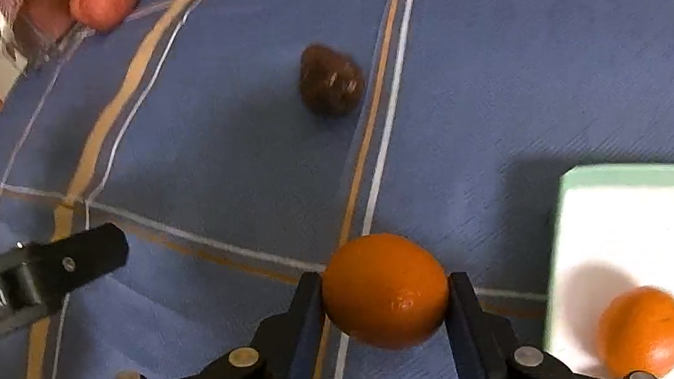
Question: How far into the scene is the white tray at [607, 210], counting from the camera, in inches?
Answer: Approximately 5.6 in.

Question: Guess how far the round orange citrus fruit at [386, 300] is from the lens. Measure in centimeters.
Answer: Depth: 9.7 cm.

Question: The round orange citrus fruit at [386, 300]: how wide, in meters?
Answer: Probably around 0.035 m.

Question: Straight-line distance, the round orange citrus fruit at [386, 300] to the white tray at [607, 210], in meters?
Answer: The distance is about 0.103 m.

